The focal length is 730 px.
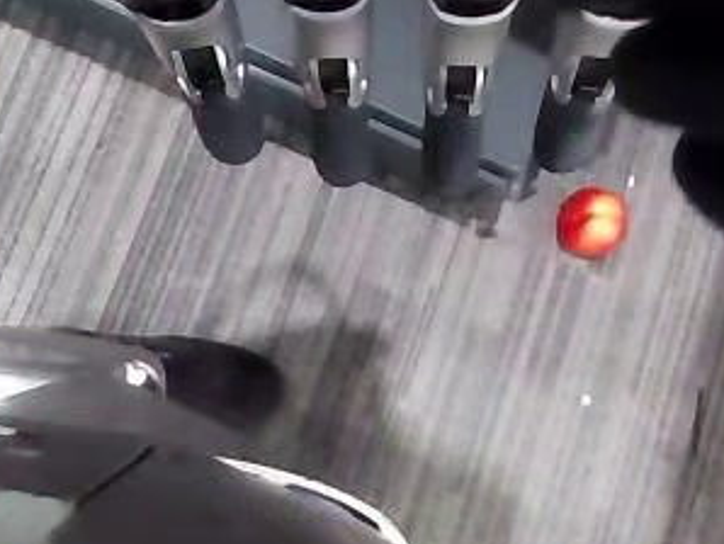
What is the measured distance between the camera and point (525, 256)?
0.674 m

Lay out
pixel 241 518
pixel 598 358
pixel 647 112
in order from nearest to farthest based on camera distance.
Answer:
pixel 647 112
pixel 241 518
pixel 598 358

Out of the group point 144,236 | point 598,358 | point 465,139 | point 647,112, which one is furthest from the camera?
point 598,358

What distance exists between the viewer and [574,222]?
2.112 feet

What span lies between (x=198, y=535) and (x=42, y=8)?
591 millimetres

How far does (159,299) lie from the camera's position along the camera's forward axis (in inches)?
23.84

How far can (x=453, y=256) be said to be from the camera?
66.1 cm

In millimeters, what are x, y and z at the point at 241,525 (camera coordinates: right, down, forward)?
(-21, 44, 127)

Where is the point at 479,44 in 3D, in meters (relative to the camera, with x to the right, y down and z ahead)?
(0.023, -0.042, 0.142)

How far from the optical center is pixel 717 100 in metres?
0.064

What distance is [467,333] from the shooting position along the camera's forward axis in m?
0.652

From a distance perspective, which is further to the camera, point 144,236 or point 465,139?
point 144,236

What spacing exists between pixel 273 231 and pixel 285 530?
514 mm

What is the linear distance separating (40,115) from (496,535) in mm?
506

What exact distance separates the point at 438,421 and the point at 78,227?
0.330 m

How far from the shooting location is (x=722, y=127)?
6.6 centimetres

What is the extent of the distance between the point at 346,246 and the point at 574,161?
47.9cm

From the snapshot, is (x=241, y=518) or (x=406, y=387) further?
(x=406, y=387)

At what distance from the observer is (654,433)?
26.37 inches

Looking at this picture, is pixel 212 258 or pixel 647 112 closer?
pixel 647 112

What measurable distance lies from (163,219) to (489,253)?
0.279 meters

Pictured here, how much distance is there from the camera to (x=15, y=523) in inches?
4.87

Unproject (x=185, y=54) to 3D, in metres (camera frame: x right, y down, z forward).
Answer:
(-0.030, -0.037, 0.138)
